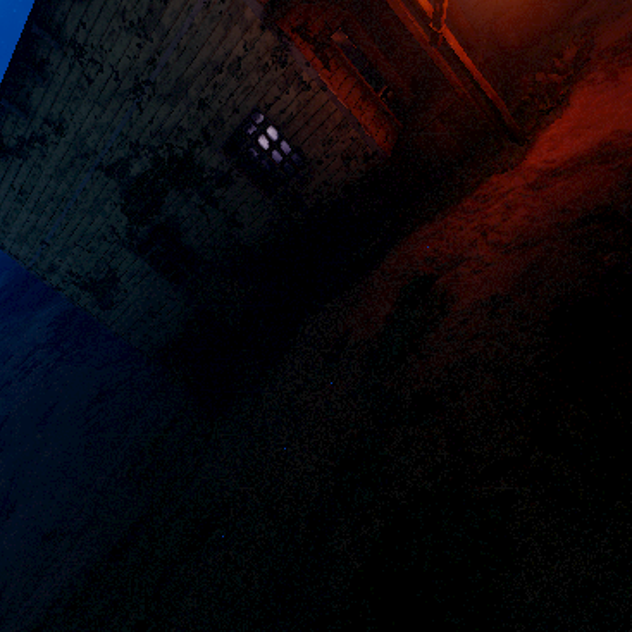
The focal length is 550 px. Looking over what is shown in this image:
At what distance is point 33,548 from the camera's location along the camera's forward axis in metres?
15.6

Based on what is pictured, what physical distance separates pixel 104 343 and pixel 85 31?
18580 millimetres

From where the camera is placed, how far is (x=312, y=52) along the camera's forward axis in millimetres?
10715

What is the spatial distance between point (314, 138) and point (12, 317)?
3380 centimetres

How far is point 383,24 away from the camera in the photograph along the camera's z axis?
1404 cm

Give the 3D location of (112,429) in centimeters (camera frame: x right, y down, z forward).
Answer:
(-697, 407, 1934)

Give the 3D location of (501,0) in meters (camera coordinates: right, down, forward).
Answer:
(4.93, -8.06, 15.19)

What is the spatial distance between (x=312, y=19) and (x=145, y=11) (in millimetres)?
3004

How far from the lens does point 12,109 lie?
12.8 m

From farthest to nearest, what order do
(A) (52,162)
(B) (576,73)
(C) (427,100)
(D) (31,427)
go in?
(D) (31,427), (A) (52,162), (C) (427,100), (B) (576,73)

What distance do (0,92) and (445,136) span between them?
29.9 ft

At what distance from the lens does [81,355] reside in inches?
1066

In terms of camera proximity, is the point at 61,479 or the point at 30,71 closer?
the point at 30,71

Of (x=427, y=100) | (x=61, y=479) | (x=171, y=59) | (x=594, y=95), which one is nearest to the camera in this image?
(x=594, y=95)

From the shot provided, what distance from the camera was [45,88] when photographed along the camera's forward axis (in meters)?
12.4

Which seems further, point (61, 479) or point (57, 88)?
point (61, 479)

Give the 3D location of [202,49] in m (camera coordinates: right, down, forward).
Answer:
(-2.00, -4.73, 10.89)

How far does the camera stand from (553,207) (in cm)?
676

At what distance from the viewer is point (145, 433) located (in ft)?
51.3

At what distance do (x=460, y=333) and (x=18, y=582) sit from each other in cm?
1415

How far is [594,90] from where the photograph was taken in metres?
8.36

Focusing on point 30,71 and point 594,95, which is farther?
point 30,71

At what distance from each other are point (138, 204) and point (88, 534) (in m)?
7.75
